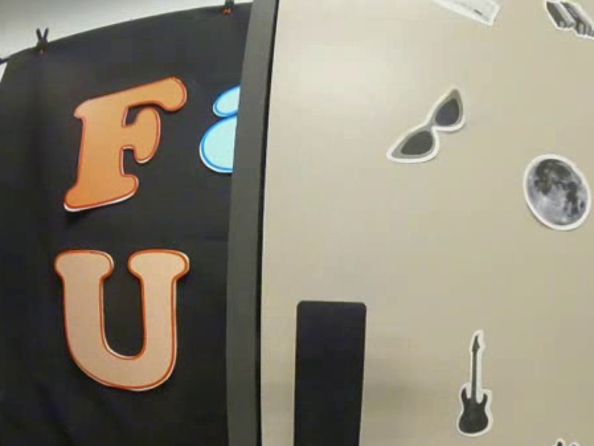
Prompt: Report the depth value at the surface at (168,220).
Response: 781 millimetres

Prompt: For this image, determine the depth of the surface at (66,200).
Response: 823 millimetres

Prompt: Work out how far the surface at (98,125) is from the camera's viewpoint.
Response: 844 millimetres

